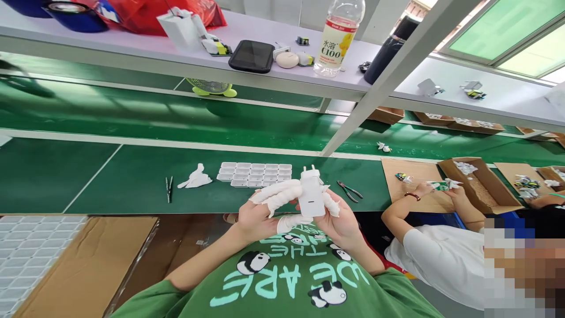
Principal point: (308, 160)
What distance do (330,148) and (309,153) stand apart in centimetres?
11.9

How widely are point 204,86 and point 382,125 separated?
118.4cm

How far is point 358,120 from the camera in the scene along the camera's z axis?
0.445m

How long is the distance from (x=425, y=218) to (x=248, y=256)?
1046 mm

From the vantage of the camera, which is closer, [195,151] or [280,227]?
[280,227]

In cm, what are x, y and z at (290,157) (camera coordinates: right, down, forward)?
(-8.7, -2.2, 67.2)

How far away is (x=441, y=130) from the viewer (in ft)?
3.805

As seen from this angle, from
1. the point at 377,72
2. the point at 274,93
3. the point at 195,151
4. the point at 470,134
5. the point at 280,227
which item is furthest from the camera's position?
the point at 470,134

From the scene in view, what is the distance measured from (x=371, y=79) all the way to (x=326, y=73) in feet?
0.382

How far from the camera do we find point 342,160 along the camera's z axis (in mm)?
746

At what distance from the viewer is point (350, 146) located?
2.719 ft

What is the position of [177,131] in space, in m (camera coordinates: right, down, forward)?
(-0.709, -0.219, 0.748)

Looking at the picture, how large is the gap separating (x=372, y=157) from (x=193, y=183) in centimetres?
89.8

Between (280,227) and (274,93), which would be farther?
(274,93)

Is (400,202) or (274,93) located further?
(274,93)

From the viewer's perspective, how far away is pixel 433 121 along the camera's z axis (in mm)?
1064

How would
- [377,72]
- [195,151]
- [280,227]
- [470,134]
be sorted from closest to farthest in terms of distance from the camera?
[280,227] → [377,72] → [195,151] → [470,134]

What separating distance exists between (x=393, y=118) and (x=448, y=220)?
37.14 inches

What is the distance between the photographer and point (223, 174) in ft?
1.824

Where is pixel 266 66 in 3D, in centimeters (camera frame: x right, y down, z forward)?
(-8.8, -26.6, 29.2)

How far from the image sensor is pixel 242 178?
22.25 inches

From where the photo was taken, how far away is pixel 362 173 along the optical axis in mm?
738

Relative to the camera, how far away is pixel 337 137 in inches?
22.01
